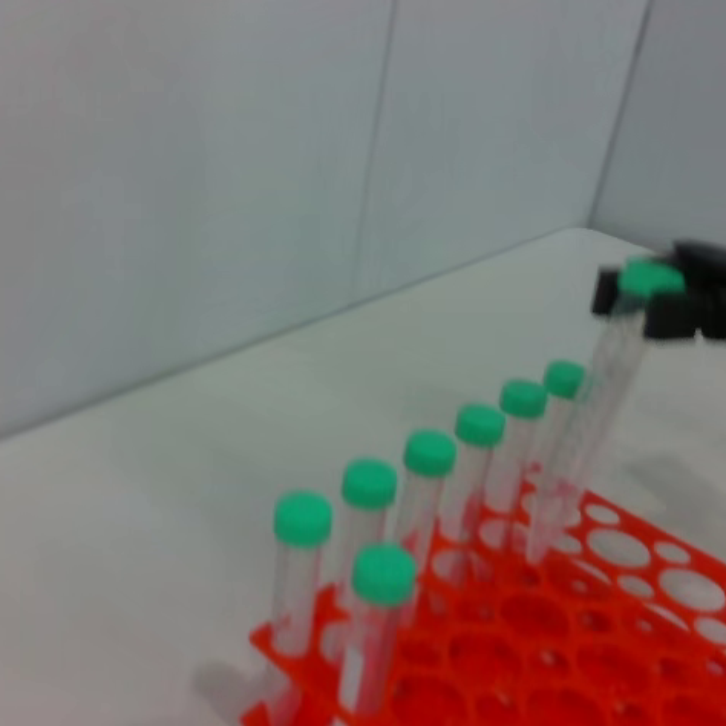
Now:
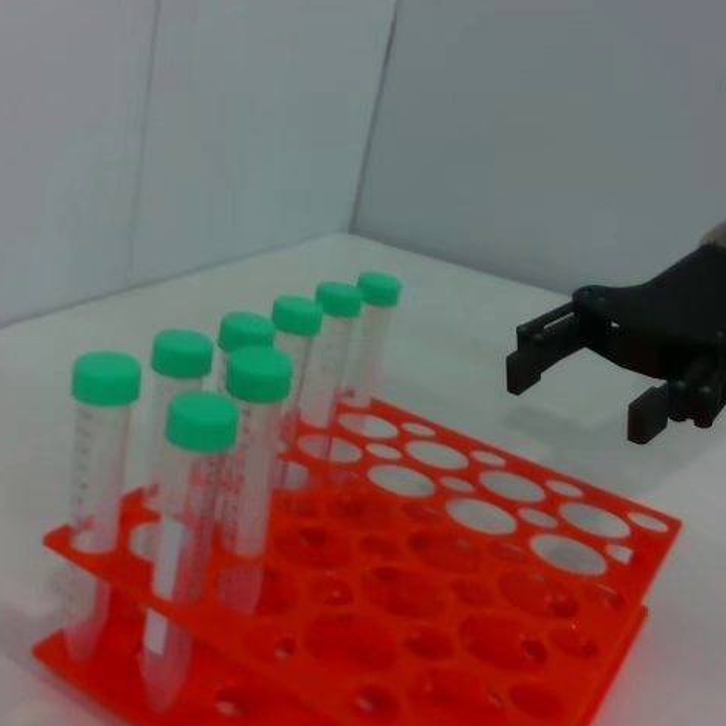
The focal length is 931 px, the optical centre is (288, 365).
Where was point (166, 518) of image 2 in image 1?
[347, 646]
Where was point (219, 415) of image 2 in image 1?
[394, 577]
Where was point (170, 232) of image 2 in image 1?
[394, 250]
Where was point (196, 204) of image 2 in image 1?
[421, 221]
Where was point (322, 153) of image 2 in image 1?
[557, 150]
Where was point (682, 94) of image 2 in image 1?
out of view
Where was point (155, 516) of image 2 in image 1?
[344, 619]
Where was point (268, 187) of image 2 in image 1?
[497, 193]
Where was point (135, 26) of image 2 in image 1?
[364, 70]
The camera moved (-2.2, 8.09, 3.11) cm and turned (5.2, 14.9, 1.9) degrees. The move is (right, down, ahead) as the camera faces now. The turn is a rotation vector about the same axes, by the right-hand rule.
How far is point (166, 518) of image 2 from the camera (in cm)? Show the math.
Match in image 1: (347, 646)
Lens distortion: small
With the camera's turn undone = (347, 646) rotated by (-5.2, -14.9, -1.9) degrees = (112, 749)
Parallax in y = 749 - 518 = 231 px
Pixels from centre = 749 - 365 = 384 px
Depth = (focal length × move down - pixels from centre × move ahead) / parallax = (931 × 8.09 - 384 × 3.11) / 231 = (7531.79 - 1194.24) / 231 = 6337.55 / 231 = 27.4 cm
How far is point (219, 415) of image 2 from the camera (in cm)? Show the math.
Match in image 1: (394, 577)
Lens distortion: small
With the camera's turn undone = (394, 577) rotated by (-5.2, -14.9, -1.9) degrees = (159, 670)
Parallax in y = 670 - 415 = 255 px
Pixels from centre = 670 - 365 = 305 px
Depth = (focal length × move down - pixels from centre × move ahead) / parallax = (931 × 8.09 - 305 × 3.11) / 255 = (7531.79 - 948.55) / 255 = 6583.24 / 255 = 25.8 cm
